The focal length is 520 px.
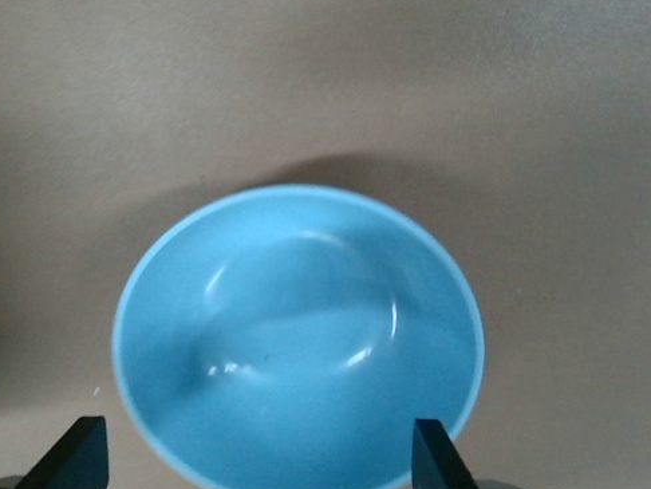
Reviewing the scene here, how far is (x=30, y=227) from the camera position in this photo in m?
0.224

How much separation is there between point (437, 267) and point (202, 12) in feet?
0.437

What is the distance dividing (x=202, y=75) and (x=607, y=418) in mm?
254

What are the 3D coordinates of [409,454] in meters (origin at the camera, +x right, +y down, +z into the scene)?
(0.034, 0.087, 0.215)

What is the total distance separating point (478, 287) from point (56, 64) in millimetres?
204

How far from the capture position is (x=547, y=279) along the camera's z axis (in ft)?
0.791

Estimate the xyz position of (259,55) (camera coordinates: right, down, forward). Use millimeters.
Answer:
(-26, -74, 205)

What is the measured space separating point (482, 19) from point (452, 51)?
0.62 inches

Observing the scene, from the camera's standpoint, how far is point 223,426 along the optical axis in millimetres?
226

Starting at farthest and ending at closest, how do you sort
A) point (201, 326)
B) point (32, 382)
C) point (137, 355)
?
1. point (32, 382)
2. point (201, 326)
3. point (137, 355)

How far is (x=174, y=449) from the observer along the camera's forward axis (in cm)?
20.3

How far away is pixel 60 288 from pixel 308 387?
0.407 feet

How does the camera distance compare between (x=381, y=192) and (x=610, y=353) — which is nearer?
(x=381, y=192)

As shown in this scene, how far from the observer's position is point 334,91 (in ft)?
0.689

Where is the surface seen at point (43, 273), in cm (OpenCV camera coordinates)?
(-13.1, 1.4, 23.1)

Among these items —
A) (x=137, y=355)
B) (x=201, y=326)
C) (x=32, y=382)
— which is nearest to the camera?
(x=137, y=355)

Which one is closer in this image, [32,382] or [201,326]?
[201,326]

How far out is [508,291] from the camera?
0.796ft

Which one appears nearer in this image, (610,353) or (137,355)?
(137,355)

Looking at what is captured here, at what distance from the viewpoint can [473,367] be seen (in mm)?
205

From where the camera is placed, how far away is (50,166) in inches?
8.47

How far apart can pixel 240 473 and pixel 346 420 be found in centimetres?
5.2

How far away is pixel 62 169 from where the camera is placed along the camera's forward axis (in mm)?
216
